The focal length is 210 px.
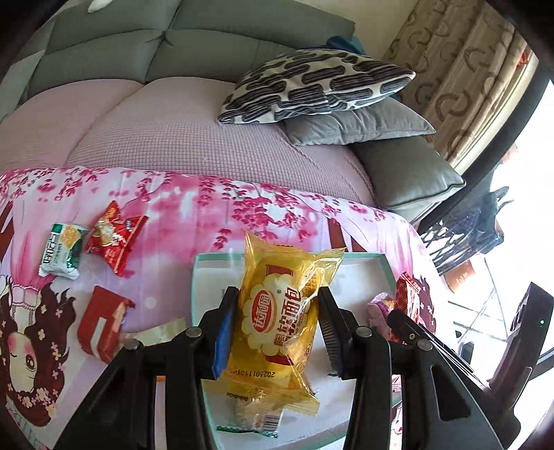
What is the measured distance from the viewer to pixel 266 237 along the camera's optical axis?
0.291 m

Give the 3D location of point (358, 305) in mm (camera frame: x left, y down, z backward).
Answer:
(-120, 97, -282)

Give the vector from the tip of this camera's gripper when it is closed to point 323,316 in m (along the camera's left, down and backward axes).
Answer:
(-0.025, 0.005, 0.029)

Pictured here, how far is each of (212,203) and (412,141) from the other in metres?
0.546

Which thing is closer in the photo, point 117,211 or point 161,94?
point 117,211

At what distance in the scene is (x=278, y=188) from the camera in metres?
0.357

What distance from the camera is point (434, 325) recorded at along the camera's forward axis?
0.310m

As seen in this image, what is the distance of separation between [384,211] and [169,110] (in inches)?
21.88

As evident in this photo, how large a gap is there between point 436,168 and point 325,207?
1.234ft

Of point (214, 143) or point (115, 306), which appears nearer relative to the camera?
point (115, 306)

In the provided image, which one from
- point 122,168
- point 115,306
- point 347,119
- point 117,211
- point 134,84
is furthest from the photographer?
point 134,84

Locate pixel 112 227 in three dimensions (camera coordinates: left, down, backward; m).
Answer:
(0.172, -0.012, -0.175)

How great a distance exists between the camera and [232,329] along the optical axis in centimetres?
9.5

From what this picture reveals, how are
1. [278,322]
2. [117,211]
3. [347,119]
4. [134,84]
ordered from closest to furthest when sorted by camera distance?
[278,322]
[117,211]
[347,119]
[134,84]

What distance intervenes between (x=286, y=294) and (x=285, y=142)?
15.87 inches

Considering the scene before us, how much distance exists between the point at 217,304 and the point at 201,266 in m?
0.046

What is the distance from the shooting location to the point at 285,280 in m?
0.103

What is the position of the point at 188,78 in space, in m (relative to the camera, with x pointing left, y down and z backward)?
(0.312, -0.572, -0.549)

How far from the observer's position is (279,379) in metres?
0.091

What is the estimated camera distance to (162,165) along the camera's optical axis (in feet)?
1.013

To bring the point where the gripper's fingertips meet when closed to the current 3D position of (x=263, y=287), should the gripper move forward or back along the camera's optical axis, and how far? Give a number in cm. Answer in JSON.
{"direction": "back", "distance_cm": 2.9}

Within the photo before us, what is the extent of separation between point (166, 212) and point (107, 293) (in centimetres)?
13.4

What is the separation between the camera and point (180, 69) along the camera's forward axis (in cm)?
54.1

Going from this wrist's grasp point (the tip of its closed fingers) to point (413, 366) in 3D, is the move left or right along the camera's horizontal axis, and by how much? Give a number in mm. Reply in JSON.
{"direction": "right", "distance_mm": 53}

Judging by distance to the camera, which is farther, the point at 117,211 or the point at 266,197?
the point at 266,197

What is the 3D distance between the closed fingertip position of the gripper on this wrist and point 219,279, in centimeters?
11.9

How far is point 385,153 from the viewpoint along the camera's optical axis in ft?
1.576
